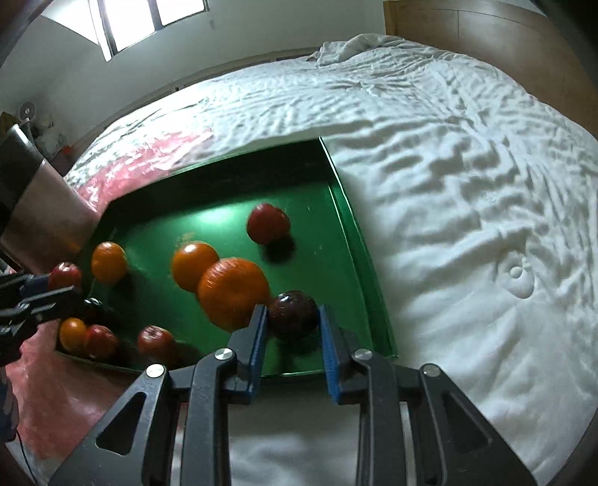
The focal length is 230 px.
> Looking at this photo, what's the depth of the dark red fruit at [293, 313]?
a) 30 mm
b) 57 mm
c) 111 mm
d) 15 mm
c
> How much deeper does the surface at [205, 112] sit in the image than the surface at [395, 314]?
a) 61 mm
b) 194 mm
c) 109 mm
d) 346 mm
d
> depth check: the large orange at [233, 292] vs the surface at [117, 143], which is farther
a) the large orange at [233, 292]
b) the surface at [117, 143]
b
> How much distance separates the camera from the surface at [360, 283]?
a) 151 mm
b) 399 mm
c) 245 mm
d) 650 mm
a
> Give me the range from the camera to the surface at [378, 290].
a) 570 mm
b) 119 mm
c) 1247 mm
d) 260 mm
b
